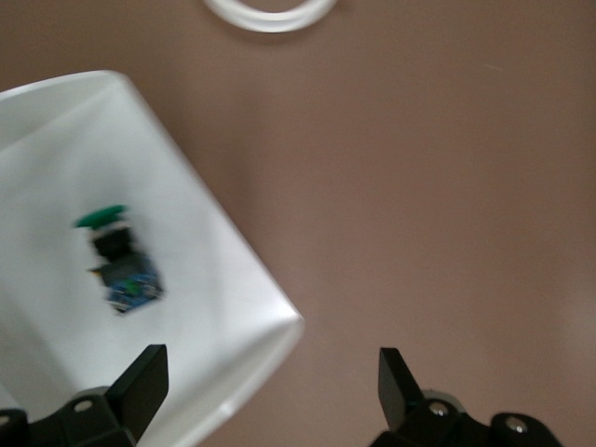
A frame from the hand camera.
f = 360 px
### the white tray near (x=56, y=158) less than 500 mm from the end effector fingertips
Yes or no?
Yes.

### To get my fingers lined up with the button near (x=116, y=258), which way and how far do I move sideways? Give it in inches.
Left: 5.4 in.

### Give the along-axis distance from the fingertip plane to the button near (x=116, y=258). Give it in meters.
Approx. 0.130 m.

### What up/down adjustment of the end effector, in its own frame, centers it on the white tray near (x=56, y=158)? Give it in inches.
Up: 3.9 in.

